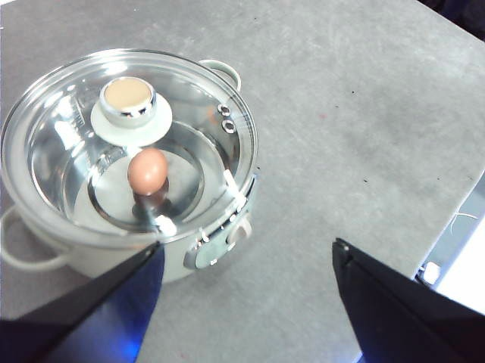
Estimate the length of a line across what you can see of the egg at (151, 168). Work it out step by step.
Actual span ≈ 4.8 cm
Edges: (129, 183), (166, 159)
Span in the image = √((166 − 129)² + (183 − 159)²) = 44 px
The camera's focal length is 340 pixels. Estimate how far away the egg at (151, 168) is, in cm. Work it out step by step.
Depth = focal length × actual span / span in the image = 340 × 4.8 / 44 = 37.1 cm
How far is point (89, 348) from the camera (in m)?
0.082
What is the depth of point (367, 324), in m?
0.104
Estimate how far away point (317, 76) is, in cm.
62.0
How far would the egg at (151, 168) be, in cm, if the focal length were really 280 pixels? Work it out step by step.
Depth = focal length × actual span / span in the image = 280 × 4.8 / 44 = 30.5 cm
